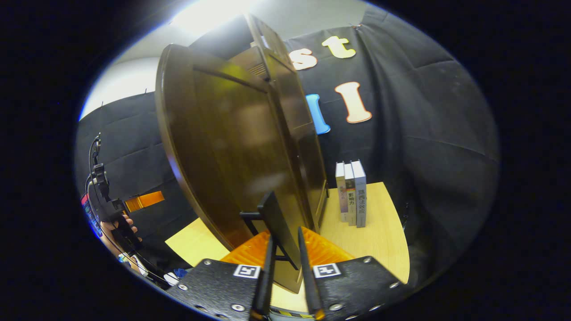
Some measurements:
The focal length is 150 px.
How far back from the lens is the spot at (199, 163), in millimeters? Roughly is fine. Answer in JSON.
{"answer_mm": 93}
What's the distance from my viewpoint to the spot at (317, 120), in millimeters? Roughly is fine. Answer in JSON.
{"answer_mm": 860}
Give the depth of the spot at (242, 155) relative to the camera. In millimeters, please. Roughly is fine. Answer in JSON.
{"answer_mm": 159}
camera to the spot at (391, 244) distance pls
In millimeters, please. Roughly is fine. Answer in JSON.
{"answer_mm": 297}
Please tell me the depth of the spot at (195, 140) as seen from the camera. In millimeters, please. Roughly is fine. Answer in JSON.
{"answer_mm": 91}
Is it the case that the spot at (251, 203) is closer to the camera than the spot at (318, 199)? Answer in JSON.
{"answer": true}
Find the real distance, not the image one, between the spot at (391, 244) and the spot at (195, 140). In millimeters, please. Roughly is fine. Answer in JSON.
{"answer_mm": 565}
